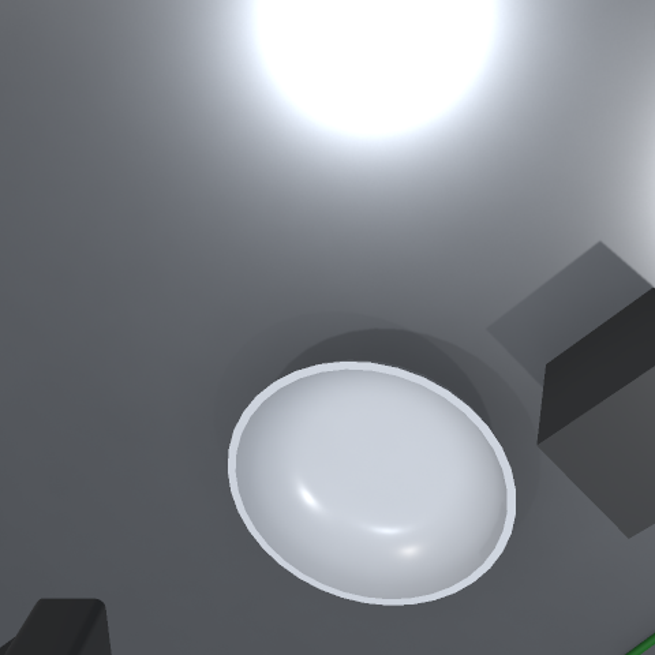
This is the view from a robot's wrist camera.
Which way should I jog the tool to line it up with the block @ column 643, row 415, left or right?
Right.
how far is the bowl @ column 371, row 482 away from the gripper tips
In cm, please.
26.0 cm.
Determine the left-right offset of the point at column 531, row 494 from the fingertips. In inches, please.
Right: 1.4 in.
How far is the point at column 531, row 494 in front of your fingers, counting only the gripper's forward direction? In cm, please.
22.8 cm.
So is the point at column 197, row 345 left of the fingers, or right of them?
Left.
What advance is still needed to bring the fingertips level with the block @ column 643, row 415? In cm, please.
16.4 cm.
